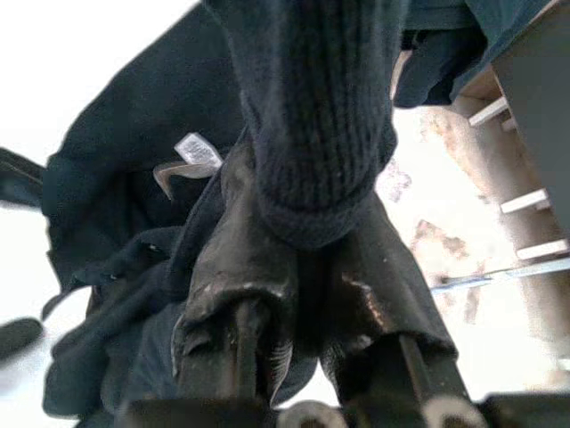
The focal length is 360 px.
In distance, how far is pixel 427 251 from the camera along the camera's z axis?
110.7 centimetres

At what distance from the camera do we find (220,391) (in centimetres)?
6.3

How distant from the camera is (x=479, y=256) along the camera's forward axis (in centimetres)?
119.7

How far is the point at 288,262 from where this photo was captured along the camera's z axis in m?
0.056

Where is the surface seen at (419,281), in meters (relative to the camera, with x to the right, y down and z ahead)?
(0.022, 0.012, 0.061)

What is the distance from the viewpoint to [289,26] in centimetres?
6.3

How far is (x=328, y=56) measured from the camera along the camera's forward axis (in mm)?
64

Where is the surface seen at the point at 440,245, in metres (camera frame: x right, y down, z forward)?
(0.484, 0.107, 1.140)

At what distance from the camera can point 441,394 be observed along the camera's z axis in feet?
0.223

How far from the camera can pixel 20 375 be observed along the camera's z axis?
0.640m

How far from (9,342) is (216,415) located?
2.450 ft

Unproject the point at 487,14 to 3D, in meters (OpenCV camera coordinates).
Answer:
(0.212, -0.209, 0.382)

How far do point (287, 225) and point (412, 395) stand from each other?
39mm

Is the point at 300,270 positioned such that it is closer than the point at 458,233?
Yes

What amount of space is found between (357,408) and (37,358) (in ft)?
2.595

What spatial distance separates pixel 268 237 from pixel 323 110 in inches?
1.12

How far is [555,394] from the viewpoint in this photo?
0.211 feet

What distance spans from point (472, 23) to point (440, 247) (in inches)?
33.22

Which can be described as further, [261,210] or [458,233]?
[458,233]

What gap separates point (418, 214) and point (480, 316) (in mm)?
367
